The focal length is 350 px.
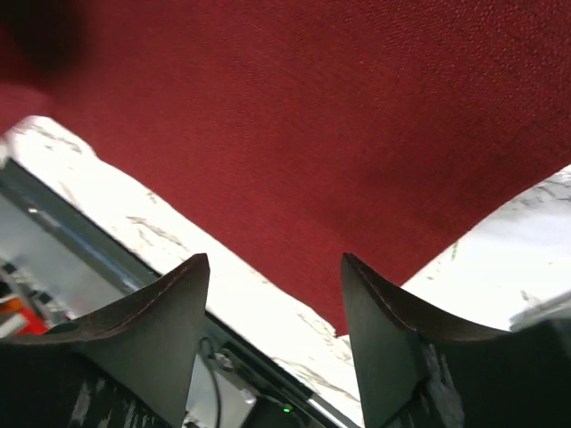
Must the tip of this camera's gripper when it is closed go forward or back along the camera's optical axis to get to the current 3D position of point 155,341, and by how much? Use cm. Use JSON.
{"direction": "back", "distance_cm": 5.9}

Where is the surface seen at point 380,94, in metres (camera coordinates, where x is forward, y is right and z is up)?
(0.141, 0.037, 0.049)

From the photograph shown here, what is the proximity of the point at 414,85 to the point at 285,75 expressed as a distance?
57mm

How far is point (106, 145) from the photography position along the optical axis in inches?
10.81

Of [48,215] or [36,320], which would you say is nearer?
[48,215]

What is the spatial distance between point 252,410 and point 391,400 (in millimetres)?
367

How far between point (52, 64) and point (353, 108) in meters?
0.223

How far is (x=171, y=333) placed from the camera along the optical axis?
0.332 feet

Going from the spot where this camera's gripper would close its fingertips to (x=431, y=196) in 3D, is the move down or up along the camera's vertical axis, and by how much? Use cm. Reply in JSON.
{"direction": "up", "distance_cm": 2.8}

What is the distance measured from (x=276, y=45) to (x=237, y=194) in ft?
0.331

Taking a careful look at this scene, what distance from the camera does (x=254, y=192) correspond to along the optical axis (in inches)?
8.54

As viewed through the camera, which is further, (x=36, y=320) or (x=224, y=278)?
(x=36, y=320)

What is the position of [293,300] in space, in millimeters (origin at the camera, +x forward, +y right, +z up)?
(273, 5, -65)

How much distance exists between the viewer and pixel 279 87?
163 millimetres

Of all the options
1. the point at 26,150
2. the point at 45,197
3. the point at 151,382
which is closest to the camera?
the point at 151,382

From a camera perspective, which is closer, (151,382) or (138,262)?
(151,382)

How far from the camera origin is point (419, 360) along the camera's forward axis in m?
0.061

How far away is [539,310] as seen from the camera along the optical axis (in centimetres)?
16.4

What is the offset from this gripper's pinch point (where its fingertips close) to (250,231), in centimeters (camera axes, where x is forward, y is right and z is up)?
(9.4, -2.0, 0.9)

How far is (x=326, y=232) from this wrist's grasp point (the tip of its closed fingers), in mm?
64

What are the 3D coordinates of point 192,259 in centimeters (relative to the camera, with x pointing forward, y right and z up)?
(13.8, -3.8, -1.7)

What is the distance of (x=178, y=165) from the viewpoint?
0.241m

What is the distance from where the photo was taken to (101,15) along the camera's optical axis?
19.1 centimetres

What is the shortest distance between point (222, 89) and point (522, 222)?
0.153 meters

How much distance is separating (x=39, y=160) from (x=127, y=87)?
23.2cm

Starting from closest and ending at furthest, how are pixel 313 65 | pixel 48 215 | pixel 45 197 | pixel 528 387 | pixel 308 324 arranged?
pixel 528 387, pixel 313 65, pixel 308 324, pixel 45 197, pixel 48 215

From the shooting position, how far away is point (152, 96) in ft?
0.693
